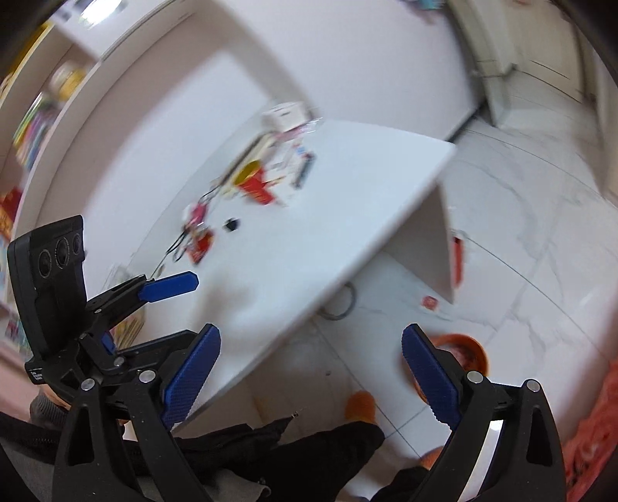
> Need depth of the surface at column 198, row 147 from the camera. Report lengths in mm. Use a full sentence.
Looking through the camera, the surface at column 198, row 147 is about 623 millimeters away.
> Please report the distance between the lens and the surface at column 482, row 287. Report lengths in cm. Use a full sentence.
Along the camera's viewing axis, the surface at column 482, row 287 is 77.5 centimeters out.
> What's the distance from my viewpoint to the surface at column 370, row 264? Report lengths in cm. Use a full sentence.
The z-distance from the camera to the surface at column 370, row 264 is 112.8 centimeters.
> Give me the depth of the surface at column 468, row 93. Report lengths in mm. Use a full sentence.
Measured from the camera, the surface at column 468, row 93 is 1000 millimeters away.
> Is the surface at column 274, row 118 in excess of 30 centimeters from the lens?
Yes
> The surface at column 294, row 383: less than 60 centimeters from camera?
No
